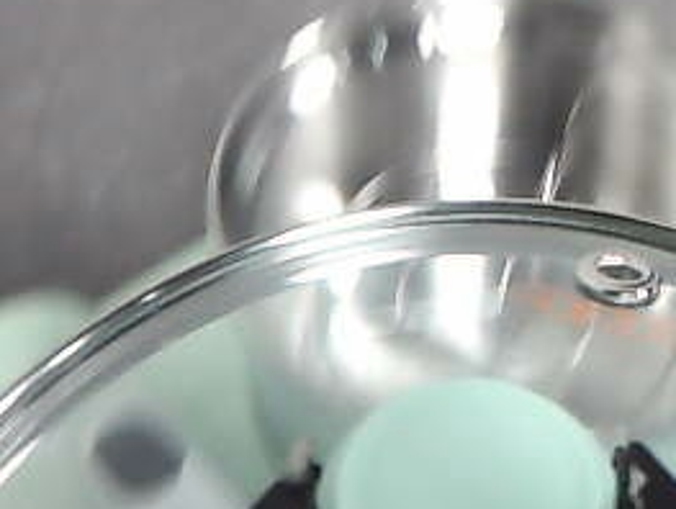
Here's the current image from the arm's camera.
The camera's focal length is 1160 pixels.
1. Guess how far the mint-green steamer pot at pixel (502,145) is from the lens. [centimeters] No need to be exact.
roughly 36 centimeters
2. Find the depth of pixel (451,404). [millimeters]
roughly 119 millimeters
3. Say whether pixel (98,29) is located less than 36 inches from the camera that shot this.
yes
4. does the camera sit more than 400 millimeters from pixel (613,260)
no
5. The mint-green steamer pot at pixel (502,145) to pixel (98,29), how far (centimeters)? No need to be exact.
roughly 24 centimeters
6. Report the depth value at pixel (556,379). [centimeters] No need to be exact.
roughly 19 centimeters
